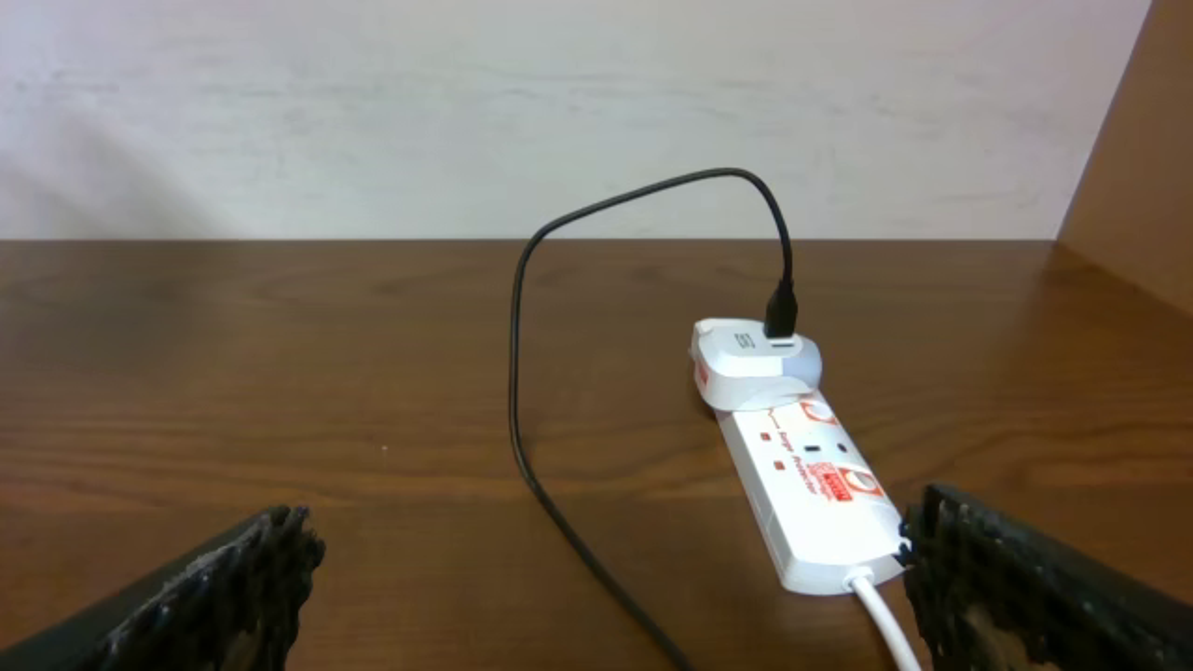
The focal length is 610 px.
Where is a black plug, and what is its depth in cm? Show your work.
Position in the image: (780, 308)
Opposite edges: (781, 282), (781, 336)
Apparent size = 336 - 282 = 54 px
Physical size ≈ 3.2 cm
Depth = focal length · physical size / apparent size = 610 · 3.2 / 54 = 36.1 cm
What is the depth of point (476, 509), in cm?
31.0
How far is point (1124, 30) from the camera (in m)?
0.55
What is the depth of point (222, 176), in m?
0.56
